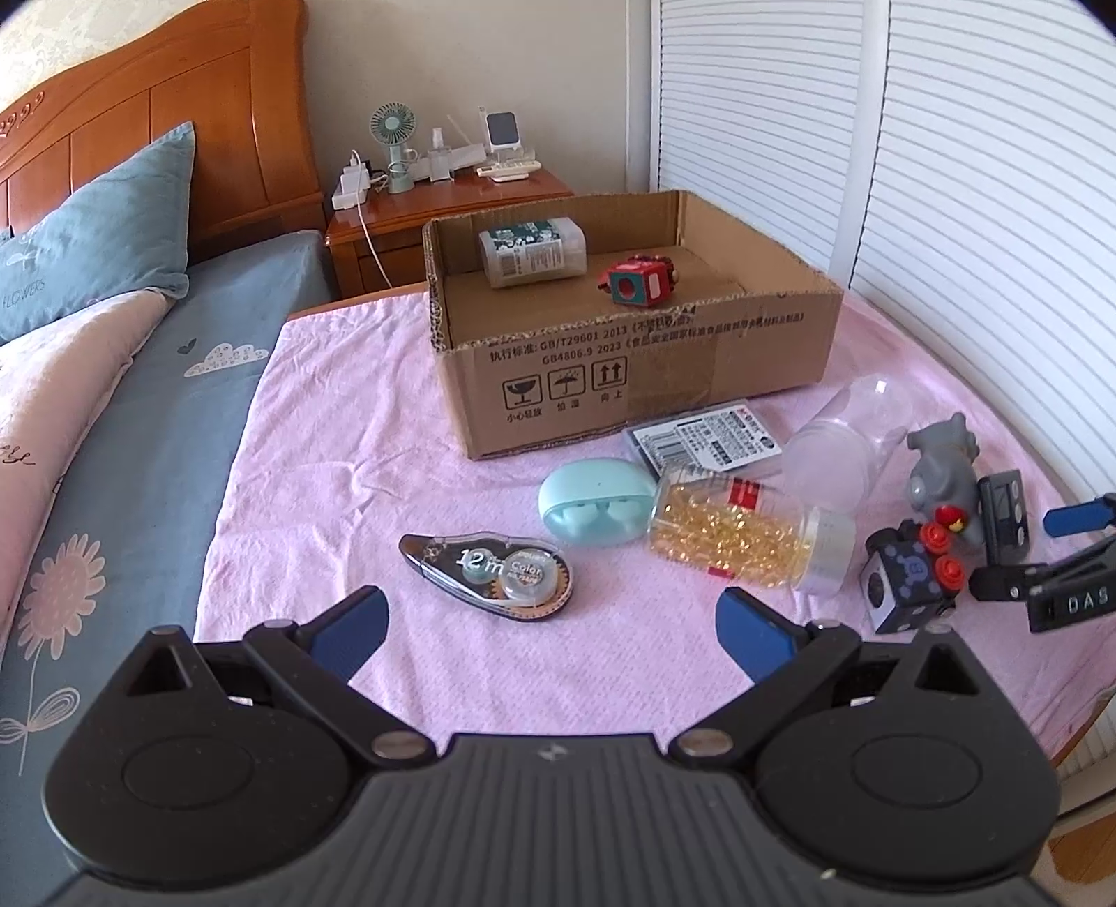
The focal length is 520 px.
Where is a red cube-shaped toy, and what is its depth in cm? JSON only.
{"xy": [645, 281], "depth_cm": 35.4}
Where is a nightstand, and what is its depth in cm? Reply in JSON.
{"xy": [393, 218], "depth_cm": 84.1}
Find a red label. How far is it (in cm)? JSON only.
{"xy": [745, 492], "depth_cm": 21.1}
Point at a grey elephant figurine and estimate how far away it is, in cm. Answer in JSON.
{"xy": [943, 476], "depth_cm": 20.6}
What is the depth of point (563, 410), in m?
0.286
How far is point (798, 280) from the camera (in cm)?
31.9
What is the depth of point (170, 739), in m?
0.049
